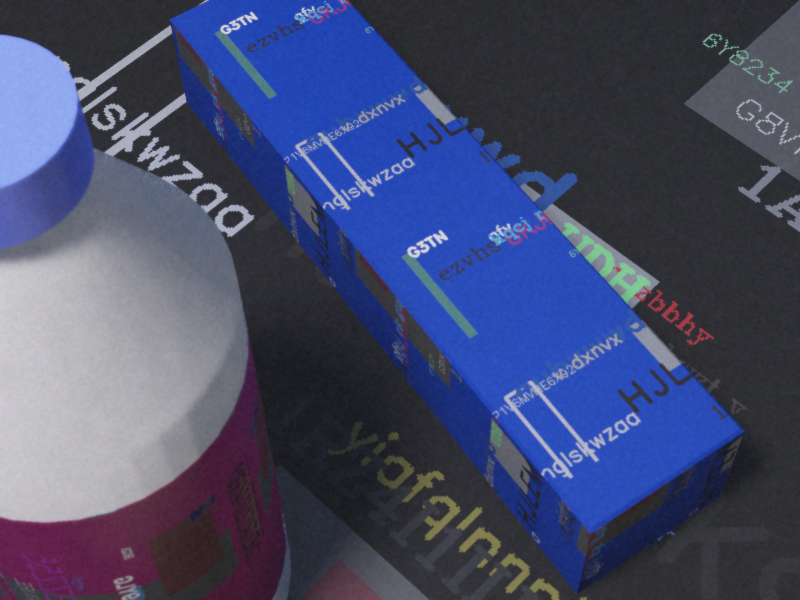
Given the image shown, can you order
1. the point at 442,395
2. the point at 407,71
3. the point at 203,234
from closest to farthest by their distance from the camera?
the point at 203,234 → the point at 442,395 → the point at 407,71

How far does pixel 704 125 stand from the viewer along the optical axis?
0.424 m

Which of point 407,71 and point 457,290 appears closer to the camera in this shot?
point 457,290

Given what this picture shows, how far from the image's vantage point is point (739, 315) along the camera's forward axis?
38.9 cm

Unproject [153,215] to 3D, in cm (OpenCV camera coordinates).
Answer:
(-4.0, -1.4, 24.0)

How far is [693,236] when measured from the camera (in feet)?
1.322

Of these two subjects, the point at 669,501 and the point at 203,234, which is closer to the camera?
the point at 203,234

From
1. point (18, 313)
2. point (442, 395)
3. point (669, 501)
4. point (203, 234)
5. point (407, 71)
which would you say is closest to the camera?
point (18, 313)

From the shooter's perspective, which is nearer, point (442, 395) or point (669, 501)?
point (669, 501)

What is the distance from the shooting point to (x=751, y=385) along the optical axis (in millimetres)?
377

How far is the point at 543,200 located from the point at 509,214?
0.049 metres

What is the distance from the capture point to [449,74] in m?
0.436

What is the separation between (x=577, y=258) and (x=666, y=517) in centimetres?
6.5

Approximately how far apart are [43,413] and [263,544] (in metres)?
0.090

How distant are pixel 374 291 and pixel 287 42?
0.254 feet

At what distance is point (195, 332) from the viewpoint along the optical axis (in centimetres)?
24.2

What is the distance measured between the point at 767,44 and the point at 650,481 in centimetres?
17.4

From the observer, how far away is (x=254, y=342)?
0.387 meters

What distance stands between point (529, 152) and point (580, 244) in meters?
0.034

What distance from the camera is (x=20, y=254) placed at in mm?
219

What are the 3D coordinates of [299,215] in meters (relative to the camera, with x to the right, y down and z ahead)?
(-0.026, -0.022, 0.388)

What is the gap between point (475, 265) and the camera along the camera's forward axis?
0.355 m

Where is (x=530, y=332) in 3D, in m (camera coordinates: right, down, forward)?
(0.030, 0.008, 0.345)
